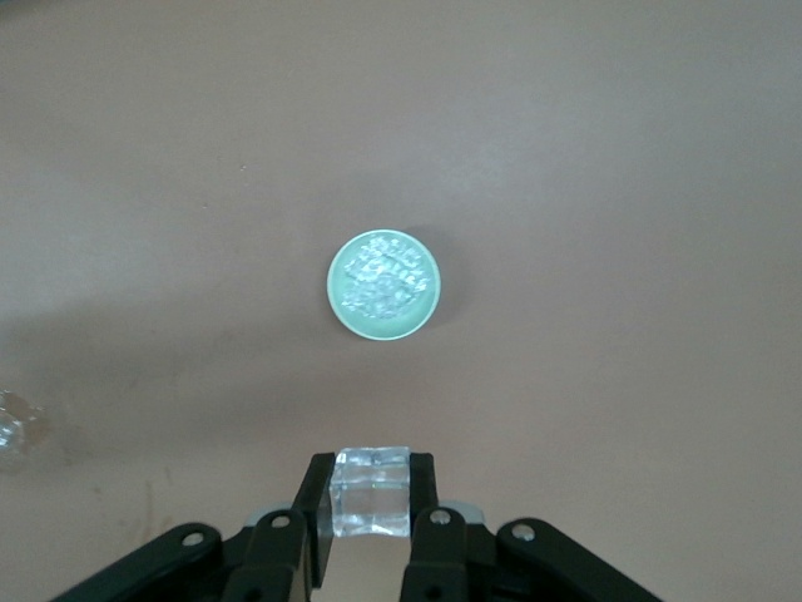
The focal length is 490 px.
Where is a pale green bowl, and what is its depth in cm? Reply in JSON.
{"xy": [380, 329], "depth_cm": 61.2}
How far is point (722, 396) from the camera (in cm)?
65.2
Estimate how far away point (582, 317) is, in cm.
63.8
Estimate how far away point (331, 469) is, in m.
0.147
